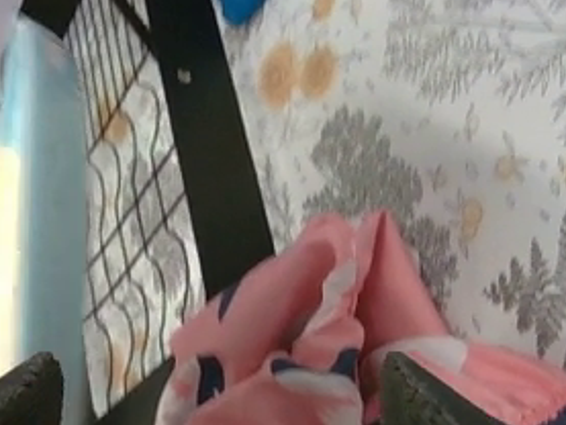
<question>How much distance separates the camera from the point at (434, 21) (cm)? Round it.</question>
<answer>About 38 centimeters from the camera.</answer>
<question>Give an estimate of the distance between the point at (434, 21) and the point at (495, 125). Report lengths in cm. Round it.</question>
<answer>Close to 7 centimeters.</answer>
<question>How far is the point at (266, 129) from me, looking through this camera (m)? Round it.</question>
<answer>Approximately 0.49 meters.</answer>
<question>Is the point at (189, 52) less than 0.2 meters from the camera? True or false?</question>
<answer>false</answer>
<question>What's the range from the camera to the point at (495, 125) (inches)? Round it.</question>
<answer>Approximately 14 inches.</answer>
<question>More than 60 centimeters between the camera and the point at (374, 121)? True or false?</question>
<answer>false</answer>
